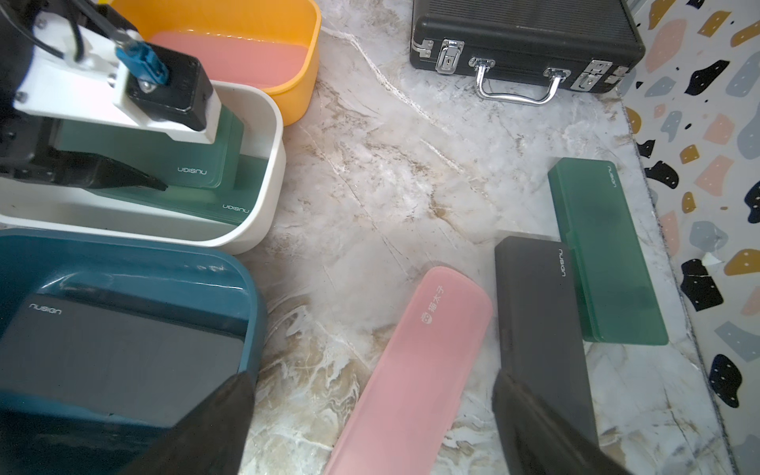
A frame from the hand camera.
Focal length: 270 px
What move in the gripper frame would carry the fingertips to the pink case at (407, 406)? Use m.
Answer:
In the end effector's own frame, reaching the pink case at (407, 406) takes a move of 0.028 m to the right, 0.140 m down and 0.083 m forward.
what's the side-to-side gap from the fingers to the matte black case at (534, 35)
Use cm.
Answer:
20.0 cm to the right.
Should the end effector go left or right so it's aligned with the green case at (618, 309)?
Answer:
Right, judging by the image.
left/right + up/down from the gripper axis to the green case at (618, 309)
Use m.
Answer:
The gripper should go 0.242 m to the right and 0.092 m down.
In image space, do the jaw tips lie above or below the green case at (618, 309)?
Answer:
The jaw tips appear below the green case at (618, 309) in the image.
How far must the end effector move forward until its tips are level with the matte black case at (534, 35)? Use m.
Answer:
Roughly 0.345 m ahead of the tips.
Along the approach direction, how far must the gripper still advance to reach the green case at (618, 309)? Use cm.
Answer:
Something like 14.6 cm.
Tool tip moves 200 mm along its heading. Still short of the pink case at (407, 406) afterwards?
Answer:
No.
